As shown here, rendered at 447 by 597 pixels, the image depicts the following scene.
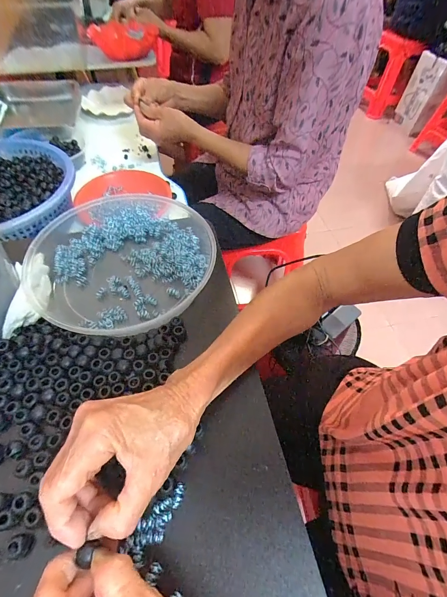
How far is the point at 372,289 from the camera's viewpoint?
1.021 feet

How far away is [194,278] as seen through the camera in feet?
1.253

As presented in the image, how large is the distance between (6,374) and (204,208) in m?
0.571

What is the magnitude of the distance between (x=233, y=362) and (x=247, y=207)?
21.83 inches

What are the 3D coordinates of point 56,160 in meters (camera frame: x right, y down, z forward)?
(-0.335, -0.276, 0.580)

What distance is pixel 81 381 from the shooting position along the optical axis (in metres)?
0.296

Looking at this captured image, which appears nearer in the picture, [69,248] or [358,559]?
[358,559]

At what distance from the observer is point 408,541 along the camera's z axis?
244mm

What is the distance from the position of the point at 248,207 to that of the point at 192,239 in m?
0.380

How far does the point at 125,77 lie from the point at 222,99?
1.483ft

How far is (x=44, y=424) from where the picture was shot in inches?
10.77

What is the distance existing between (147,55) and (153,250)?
1083mm

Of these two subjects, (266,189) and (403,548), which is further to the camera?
(266,189)

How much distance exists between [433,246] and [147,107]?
0.658 metres

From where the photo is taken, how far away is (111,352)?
0.315m

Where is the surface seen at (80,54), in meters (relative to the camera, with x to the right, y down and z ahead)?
(-0.504, -0.859, 1.020)

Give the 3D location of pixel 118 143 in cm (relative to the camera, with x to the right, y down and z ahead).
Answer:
(-29.2, -43.1, 80.6)

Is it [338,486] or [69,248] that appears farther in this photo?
[69,248]

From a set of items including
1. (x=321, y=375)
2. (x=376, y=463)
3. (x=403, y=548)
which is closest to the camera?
(x=403, y=548)

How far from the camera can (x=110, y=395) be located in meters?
0.289

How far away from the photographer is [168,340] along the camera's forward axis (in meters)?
0.322

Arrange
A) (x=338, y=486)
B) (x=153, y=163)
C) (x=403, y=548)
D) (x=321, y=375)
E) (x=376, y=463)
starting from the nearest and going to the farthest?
(x=403, y=548) < (x=376, y=463) < (x=338, y=486) < (x=321, y=375) < (x=153, y=163)

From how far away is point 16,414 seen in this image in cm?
27.7
